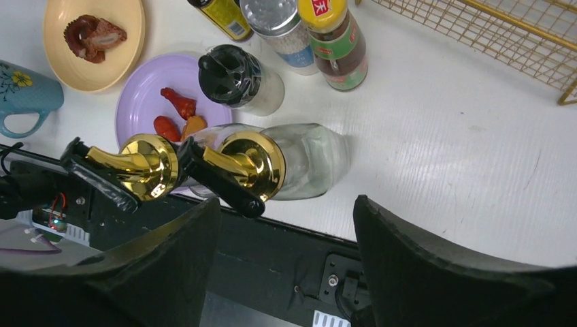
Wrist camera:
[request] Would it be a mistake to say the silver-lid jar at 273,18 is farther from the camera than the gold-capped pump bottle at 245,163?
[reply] no
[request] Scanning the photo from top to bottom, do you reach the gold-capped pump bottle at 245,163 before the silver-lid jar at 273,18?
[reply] no
